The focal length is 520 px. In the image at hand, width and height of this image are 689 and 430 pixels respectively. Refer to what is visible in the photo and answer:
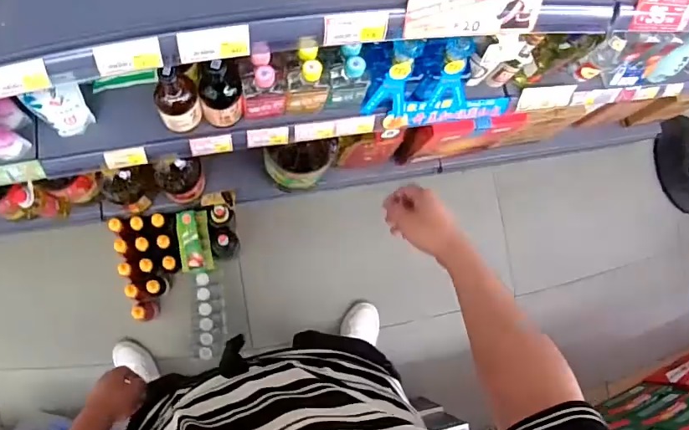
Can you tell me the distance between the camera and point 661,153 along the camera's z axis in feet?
5.338

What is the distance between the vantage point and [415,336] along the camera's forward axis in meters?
1.537

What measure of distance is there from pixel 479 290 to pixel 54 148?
739mm

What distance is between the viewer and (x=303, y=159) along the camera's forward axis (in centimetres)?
101.6

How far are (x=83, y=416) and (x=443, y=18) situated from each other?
2.008 ft

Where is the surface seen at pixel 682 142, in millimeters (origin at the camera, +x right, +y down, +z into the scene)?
(1308, -247, 1651)

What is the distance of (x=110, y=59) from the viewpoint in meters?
0.493

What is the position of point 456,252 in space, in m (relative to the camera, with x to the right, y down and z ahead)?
(0.121, 0.041, 0.547)

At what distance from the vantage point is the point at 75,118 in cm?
75.7

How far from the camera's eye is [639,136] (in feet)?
4.985

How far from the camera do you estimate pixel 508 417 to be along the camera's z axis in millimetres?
460

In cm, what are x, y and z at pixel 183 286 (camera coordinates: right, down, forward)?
(-41.3, 19.0, 128.2)

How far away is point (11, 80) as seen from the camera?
469mm

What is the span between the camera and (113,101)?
0.828 m

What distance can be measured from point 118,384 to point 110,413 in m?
0.062

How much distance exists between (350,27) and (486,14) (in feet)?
0.564
